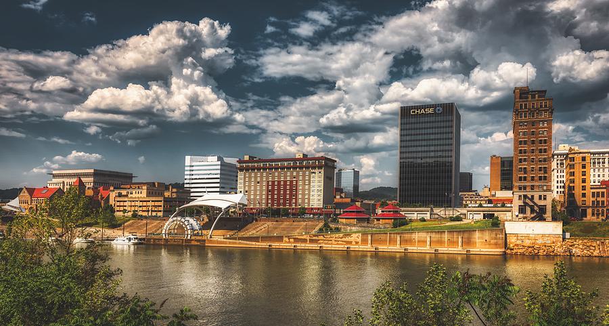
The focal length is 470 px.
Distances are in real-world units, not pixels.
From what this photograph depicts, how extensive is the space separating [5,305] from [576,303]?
111ft

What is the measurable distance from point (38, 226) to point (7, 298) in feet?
71.3

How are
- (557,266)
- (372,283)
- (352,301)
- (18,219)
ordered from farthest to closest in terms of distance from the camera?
(372,283) → (352,301) → (18,219) → (557,266)

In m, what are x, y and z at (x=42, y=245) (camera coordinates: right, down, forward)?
(-26.14, 8.23, 46.41)

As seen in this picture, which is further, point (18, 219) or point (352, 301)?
point (352, 301)

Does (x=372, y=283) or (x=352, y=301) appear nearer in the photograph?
(x=352, y=301)

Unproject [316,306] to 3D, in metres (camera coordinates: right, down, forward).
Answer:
(1.52, 18.37, 59.91)

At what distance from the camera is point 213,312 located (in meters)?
56.4

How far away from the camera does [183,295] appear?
6569 centimetres

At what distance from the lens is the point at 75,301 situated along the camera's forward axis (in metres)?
31.2

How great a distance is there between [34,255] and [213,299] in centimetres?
2451

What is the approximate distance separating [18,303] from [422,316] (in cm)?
2479

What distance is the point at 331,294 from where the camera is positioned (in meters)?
66.8

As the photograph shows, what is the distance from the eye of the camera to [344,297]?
6462cm

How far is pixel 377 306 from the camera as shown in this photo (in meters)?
28.2

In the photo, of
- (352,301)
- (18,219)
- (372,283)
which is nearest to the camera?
(18,219)

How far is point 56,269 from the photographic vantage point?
35438 mm

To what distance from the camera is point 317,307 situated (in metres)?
59.2

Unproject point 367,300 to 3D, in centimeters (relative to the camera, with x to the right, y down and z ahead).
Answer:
(835, 1833, 6212)

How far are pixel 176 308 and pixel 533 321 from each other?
140 feet

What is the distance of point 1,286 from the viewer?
31.2 metres

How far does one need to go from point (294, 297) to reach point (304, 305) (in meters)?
4.70

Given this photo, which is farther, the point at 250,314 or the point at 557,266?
the point at 250,314
